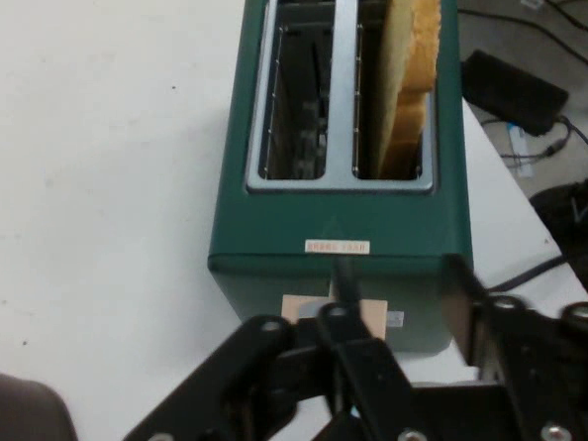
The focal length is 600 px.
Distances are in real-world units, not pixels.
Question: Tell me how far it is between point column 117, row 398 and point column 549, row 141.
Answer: 93.4 cm.

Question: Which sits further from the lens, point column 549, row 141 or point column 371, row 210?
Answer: Point column 549, row 141.

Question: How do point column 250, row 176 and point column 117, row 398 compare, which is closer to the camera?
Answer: Point column 250, row 176.

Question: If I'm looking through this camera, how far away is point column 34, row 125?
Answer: 57.1 cm.

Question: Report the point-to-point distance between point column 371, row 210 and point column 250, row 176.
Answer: 6.4 cm.

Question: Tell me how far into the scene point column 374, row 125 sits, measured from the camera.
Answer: 35.9 cm.

